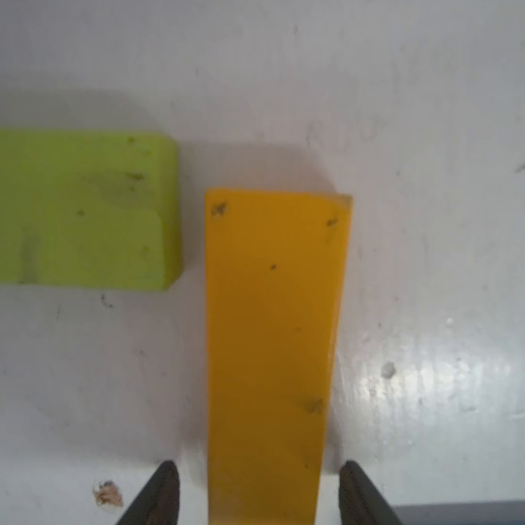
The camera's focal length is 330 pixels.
Q1. how much do i slide the jaws over and up or down so they're lined up on the lime block at (22,205)
Report lengths in millimetres.
A1. Left by 45 mm, up by 72 mm

Q2. Estimate the sideways and vertical offset of the amber block at (276,352) from the gripper's line of sight. Report lengths in millimetres.
A2. Right by 7 mm, up by 44 mm

